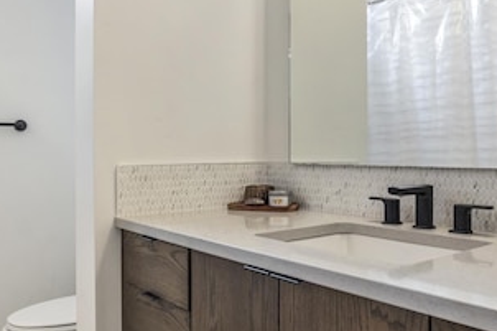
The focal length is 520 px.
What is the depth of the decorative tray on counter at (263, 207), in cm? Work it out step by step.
Edges: (226, 206), (300, 206)
Real size ≈ 24.5 cm
Apparent size = 300 - 226 = 74 px
Depth = focal length · real size / apparent size = 520 · 24.5 / 74 = 172.2 cm
